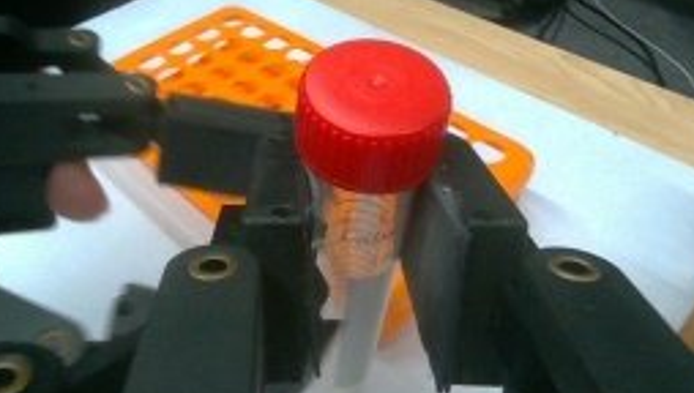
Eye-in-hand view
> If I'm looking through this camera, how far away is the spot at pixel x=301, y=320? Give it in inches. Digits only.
3.1
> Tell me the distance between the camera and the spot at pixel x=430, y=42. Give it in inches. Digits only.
19.5
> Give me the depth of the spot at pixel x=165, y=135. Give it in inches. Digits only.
5.2
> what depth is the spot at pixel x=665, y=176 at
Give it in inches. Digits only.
14.0
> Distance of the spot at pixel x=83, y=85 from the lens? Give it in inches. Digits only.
4.7
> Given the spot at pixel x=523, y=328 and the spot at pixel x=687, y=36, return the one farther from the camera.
spot at pixel x=687, y=36
